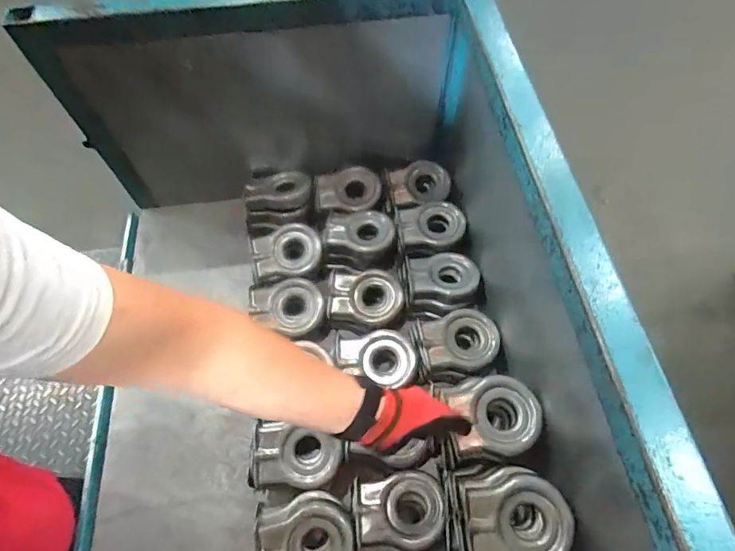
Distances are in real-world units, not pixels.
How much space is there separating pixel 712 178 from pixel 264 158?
920 millimetres

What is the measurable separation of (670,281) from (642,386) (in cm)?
177.5

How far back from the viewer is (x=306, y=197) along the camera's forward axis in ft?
2.770

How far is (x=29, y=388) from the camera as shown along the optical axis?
3.482ft

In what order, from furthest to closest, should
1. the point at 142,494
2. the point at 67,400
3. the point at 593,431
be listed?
1. the point at 67,400
2. the point at 142,494
3. the point at 593,431

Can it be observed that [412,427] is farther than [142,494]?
No

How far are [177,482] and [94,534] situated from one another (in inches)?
4.67

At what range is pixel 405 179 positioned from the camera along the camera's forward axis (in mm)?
848

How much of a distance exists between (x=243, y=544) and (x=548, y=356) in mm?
514

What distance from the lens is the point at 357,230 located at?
82.7 centimetres

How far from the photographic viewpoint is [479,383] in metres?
0.603

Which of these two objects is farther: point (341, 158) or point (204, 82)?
point (341, 158)

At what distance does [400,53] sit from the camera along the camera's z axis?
689 mm

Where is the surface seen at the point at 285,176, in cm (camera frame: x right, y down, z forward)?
(-15.7, -19.0, 86.4)

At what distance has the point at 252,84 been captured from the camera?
0.715 metres

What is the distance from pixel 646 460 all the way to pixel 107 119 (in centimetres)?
81.5

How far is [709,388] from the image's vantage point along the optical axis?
5.493 ft

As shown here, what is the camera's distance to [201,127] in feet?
2.383

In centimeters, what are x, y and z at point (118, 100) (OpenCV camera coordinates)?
(-37.0, -26.0, 66.9)

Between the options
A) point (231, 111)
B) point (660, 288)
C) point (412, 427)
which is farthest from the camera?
point (660, 288)

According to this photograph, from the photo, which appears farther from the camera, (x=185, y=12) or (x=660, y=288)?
(x=660, y=288)

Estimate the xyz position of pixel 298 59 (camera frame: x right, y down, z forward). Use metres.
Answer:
(-0.108, -0.338, 0.704)

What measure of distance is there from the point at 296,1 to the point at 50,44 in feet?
1.061
